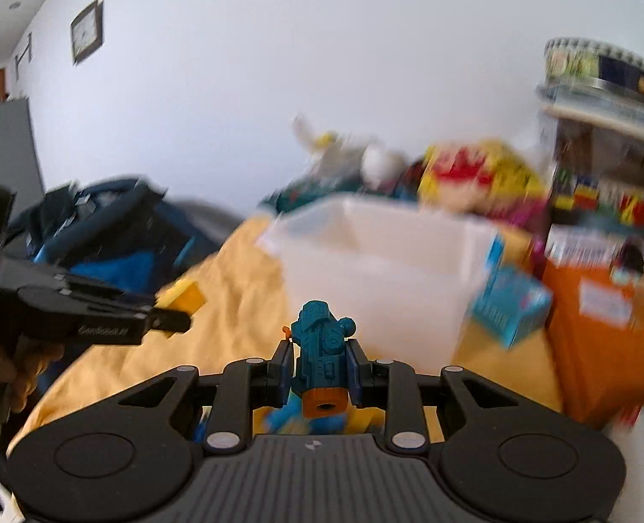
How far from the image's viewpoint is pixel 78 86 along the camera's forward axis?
104.2 cm

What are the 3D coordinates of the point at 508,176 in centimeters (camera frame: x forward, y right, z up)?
(47.1, 32.7, 15.1)

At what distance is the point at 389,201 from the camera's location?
2.138 ft

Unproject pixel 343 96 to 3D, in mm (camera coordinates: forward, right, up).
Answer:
(742, 55, 428)

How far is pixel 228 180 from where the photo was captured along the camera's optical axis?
1.01 metres

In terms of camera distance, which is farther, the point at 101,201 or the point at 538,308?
the point at 101,201

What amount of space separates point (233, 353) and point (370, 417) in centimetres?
19.3

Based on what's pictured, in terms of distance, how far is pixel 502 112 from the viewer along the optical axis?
0.60m

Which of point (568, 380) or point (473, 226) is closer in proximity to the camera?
point (568, 380)

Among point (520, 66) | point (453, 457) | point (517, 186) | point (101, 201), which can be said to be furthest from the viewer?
point (101, 201)

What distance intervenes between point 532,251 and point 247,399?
1.798 ft

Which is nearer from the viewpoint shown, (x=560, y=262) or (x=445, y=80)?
(x=560, y=262)

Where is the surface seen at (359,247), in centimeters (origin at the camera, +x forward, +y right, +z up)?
(51.9, 6.1, 2.3)

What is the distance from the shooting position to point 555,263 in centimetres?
39.9

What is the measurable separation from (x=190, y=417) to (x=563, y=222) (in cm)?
62.8

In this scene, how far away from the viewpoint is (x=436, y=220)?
0.42 m

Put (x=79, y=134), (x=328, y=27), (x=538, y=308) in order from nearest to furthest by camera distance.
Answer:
(x=538, y=308) < (x=328, y=27) < (x=79, y=134)

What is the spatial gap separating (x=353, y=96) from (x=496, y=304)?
617 mm

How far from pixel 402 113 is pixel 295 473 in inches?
31.54

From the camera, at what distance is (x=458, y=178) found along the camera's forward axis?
50.1 centimetres

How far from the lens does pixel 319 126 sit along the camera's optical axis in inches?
31.78

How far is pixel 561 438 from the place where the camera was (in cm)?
4.5

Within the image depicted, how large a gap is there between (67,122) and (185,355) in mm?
1729
